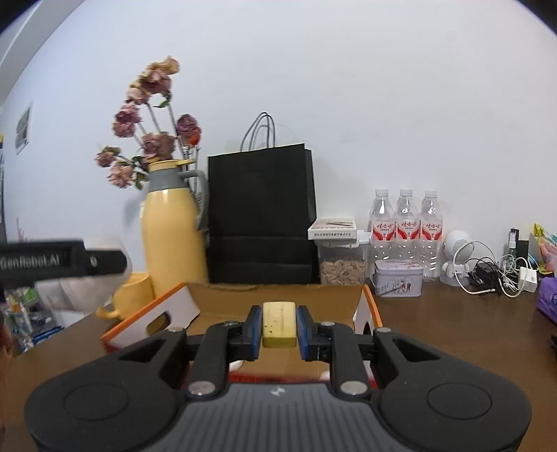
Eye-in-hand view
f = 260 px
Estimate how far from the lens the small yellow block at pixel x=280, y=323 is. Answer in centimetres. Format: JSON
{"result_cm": 12.0}
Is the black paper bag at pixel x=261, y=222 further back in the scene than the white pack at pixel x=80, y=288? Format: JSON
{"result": true}
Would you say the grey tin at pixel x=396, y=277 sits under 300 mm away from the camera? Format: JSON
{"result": false}
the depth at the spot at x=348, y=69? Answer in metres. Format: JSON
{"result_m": 0.535}
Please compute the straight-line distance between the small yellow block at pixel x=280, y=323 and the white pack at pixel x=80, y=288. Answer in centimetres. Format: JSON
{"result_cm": 10.8}
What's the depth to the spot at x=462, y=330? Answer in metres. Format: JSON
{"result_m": 0.339}
